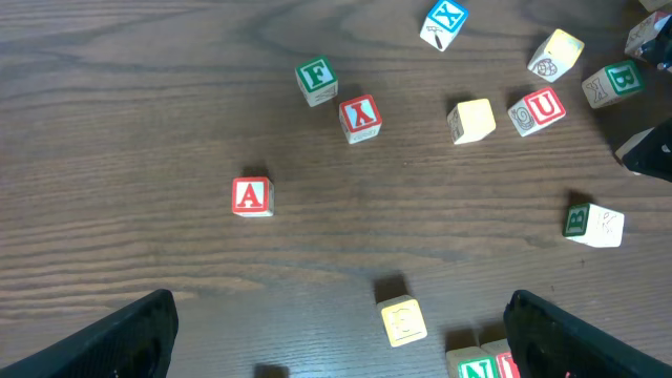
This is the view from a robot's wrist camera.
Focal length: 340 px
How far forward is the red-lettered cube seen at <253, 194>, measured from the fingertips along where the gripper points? 7.2 inches
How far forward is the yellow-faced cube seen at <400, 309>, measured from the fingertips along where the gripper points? 5.1 inches
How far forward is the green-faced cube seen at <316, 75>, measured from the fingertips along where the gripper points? 9.8 inches
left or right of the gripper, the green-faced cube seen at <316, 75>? left
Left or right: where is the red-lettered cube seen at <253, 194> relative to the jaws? left
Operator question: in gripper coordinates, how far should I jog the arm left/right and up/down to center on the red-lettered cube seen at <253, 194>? 2.8 inches left, then 2.2 inches down
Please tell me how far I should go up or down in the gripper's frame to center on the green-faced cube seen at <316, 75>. 1.2 inches up
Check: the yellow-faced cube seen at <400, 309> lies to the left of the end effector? no
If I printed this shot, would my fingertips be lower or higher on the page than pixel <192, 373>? higher
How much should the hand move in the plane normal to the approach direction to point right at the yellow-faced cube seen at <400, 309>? 2.0 inches right, then 5.2 inches down
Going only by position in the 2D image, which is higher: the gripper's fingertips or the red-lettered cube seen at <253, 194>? the red-lettered cube seen at <253, 194>
